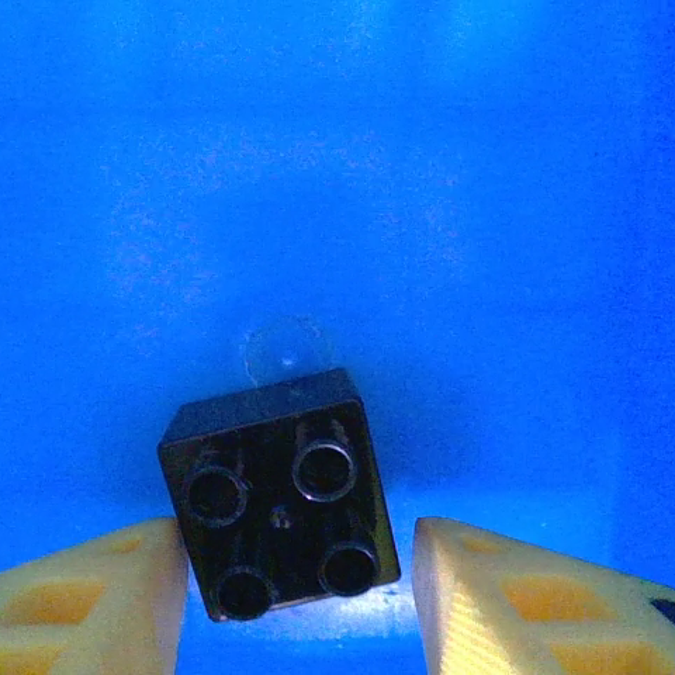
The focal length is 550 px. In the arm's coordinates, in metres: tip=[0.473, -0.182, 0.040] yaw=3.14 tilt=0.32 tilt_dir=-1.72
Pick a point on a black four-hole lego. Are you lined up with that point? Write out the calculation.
Black four-hole lego: pixel (269, 467)
Where the gripper would land: (299, 548)
Offset right in the image ~ -0.005 m
Offset up in the image ~ 0.017 m
Image right, in the arm's axes = (cos(yaw), sin(yaw)) = (cos(3.14), sin(3.14)) = (-1.000, 0.002)
Image up, in the arm's axes = (-sin(yaw), cos(yaw)) = (-0.002, -1.000)
Move = offset right * image right + offset up * image up = -0.005 * (-1.000, 0.002) + 0.017 * (-0.002, -1.000) = (0.005, -0.017) m
New position = tip + move = (0.473, -0.182) + (0.005, -0.017) = (0.478, -0.199) m
Distance to move = sqrt(0.005**2 + (-0.017)**2) = 0.018 m
Lined up (within 0.02 m)? 0.018 < 0.02, so yes
